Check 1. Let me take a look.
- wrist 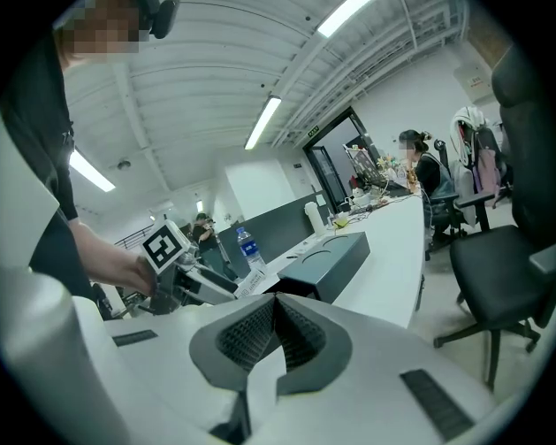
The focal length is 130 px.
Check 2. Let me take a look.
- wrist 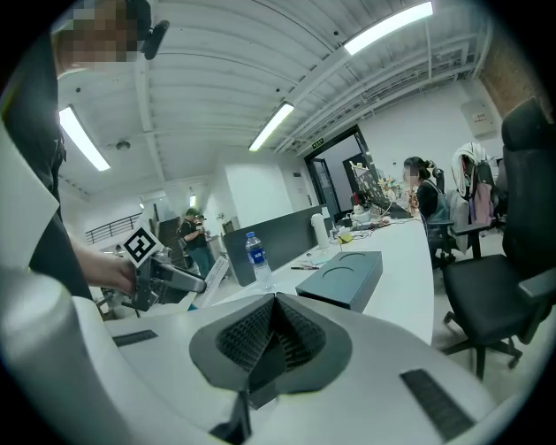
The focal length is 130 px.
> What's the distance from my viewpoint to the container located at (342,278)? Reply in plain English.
The container located at (342,278) has a depth from the camera of 29.2 centimeters.
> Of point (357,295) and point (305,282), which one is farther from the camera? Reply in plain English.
Between point (305,282) and point (357,295), the greater distance from the camera belongs to point (305,282).
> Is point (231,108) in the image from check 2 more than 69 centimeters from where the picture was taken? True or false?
True.
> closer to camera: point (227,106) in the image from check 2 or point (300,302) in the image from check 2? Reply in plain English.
Looking at point (227,106) in the image from check 2 and point (300,302) in the image from check 2, what sits nearer the lens is point (300,302) in the image from check 2.
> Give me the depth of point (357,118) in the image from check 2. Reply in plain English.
The range from the camera to point (357,118) in the image from check 2 is 232.3 centimeters.
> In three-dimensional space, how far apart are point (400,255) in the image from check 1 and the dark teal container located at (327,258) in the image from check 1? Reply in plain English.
The straight-line distance between point (400,255) in the image from check 1 and the dark teal container located at (327,258) in the image from check 1 is 19.2 centimeters.
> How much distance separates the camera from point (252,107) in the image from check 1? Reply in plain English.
Point (252,107) in the image from check 1 is at a depth of 183.7 centimeters.
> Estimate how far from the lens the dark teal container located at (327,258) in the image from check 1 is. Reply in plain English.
The camera sees the dark teal container located at (327,258) in the image from check 1 at a depth of 31.4 centimeters.
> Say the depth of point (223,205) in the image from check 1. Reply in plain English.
The depth of point (223,205) in the image from check 1 is 322.7 centimeters.
